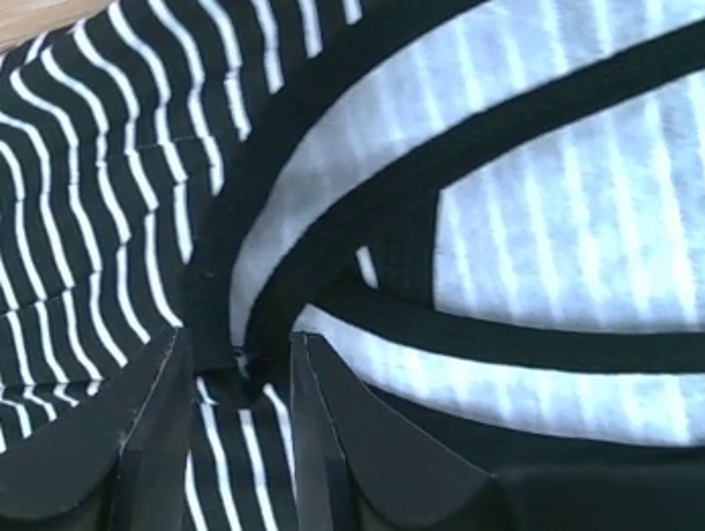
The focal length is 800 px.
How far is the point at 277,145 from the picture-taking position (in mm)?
185

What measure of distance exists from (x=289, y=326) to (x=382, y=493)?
121mm

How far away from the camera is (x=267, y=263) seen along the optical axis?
19.1cm

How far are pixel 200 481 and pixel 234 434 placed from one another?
17mm

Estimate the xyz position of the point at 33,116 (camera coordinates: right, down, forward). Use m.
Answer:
(-0.082, -0.038, 0.197)

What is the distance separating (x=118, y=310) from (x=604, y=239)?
0.121 metres

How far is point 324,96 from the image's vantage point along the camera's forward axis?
0.180m

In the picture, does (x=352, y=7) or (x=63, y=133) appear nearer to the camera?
(x=352, y=7)

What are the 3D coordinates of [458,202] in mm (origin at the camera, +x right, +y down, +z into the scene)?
(24, -15, 189)

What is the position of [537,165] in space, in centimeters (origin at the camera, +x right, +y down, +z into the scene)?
(4.1, -2.3, 18.6)

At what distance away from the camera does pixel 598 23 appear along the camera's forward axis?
169 mm

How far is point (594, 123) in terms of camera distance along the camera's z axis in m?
0.183

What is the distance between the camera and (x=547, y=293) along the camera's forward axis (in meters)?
0.194

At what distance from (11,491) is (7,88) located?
153 mm

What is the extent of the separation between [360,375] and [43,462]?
12.6 centimetres

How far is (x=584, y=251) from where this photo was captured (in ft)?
0.626

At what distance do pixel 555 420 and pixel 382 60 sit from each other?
0.095m

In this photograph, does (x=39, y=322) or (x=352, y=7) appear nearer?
(x=352, y=7)

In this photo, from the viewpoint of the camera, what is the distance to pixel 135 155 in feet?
0.643

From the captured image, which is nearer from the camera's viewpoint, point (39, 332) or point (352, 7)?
point (352, 7)

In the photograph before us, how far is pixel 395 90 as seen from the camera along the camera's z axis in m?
0.177
